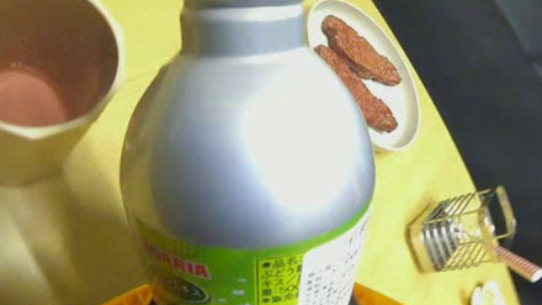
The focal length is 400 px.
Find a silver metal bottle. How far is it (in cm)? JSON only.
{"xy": [248, 169], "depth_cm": 7.5}
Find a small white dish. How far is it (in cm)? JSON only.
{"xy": [400, 99], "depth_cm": 48.3}
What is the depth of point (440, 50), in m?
0.628
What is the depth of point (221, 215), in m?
0.076
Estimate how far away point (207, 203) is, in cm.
7.6
